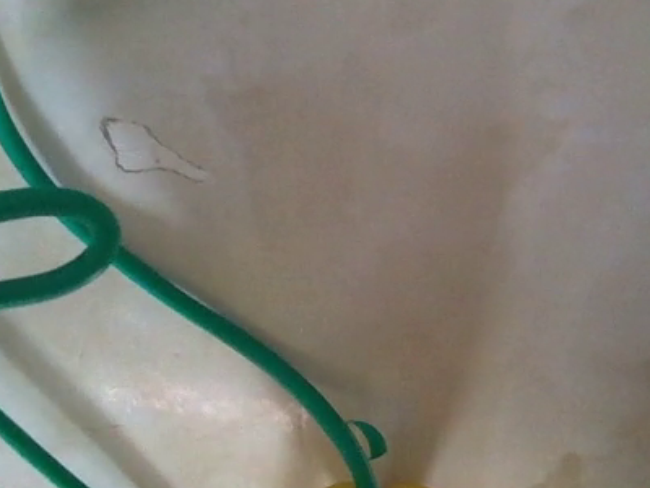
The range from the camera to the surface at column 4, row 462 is 11.0 cm.
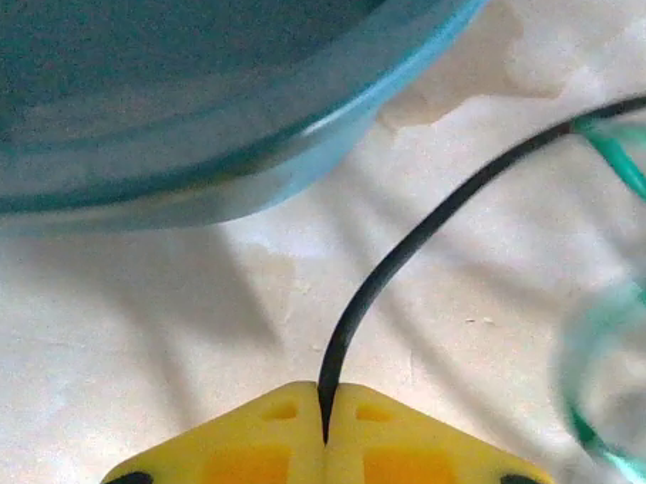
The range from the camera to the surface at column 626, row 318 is 10.6 cm.
